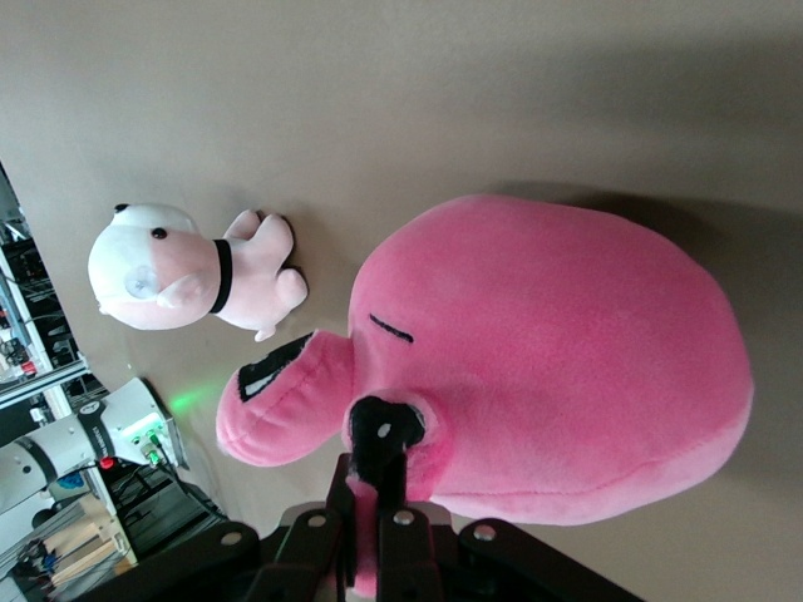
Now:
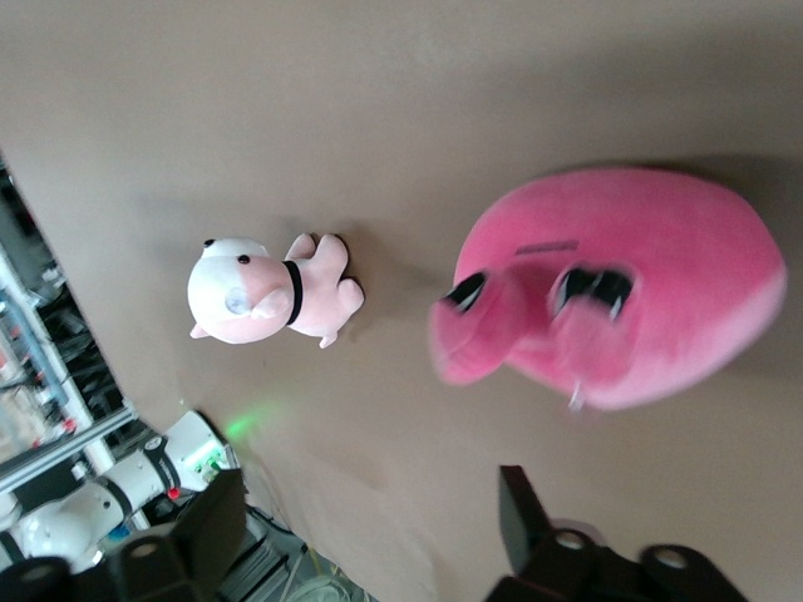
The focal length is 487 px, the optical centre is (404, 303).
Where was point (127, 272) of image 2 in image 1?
[81, 222]
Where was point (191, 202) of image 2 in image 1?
[141, 155]
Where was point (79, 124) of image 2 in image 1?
[33, 49]
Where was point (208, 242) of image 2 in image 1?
[120, 208]
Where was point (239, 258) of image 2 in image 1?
[153, 232]
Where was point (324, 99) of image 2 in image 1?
[278, 53]
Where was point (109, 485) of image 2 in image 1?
[33, 449]
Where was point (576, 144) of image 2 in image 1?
[561, 149]
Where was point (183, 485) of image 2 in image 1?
[118, 456]
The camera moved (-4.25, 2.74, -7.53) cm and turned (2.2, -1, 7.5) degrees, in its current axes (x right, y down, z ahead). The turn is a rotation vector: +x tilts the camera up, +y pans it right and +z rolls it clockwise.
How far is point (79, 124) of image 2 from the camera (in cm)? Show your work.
In image 1: (33, 49)
Lens distortion: small
Without the rotation = (33, 49) rotated by (-2.2, 1, -7.5) degrees = (25, 124)
Shift in x = 25 - 79 = -54 px
Pixels from centre = 25 - 404 = -379 px
Depth = (focal length * move right - pixels from centre * move ahead) / shift = (487 * (-4.25) - (-379) * (-7.53)) / (-54) = (-2069.75 - 2853.87) / (-54) = -4923.62 / (-54) = 91.2 cm
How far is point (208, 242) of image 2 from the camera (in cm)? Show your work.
In image 1: (120, 208)
Lens distortion: small
Without the rotation = (120, 208) rotated by (-2.2, 1, -7.5) degrees = (124, 265)
Shift in x = 124 - 208 = -84 px
Pixels from centre = 124 - 404 = -280 px
Depth = (focal length * move right - pixels from centre * move ahead) / shift = (487 * (-4.25) - (-280) * (-7.53)) / (-84) = (-2069.75 - 2108.4) / (-84) = -4178.15 / (-84) = 49.7 cm
